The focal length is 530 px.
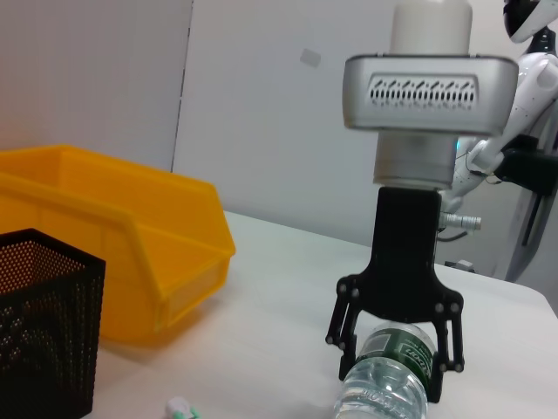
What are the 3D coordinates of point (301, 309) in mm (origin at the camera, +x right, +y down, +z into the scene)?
(30, 104, 566)

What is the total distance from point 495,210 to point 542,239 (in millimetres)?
274

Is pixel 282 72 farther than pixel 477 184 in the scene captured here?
No

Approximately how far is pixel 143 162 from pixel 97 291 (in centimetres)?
49.1

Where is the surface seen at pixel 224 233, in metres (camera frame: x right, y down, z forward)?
(-0.048, 0.021, 0.520)

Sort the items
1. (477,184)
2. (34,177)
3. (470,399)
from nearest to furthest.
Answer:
(470,399) → (34,177) → (477,184)

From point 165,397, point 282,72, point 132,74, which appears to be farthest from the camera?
point 282,72

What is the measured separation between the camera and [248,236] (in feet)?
2.516

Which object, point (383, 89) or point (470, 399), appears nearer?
point (383, 89)

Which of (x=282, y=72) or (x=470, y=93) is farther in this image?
(x=282, y=72)

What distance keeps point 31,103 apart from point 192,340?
0.938 ft

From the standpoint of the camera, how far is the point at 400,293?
1.190ft

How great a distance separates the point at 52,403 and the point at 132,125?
48.3 centimetres

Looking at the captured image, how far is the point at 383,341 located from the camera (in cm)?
39.9

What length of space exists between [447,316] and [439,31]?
0.608ft

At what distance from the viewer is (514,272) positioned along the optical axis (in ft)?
7.170

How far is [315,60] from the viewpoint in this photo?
813mm

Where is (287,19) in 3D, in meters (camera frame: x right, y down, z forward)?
(0.021, -0.291, 0.808)

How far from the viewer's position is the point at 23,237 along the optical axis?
0.354 m

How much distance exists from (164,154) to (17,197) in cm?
43.3

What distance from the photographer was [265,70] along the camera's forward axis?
2.726 feet

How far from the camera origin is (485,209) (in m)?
2.351

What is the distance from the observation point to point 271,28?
2.674 ft
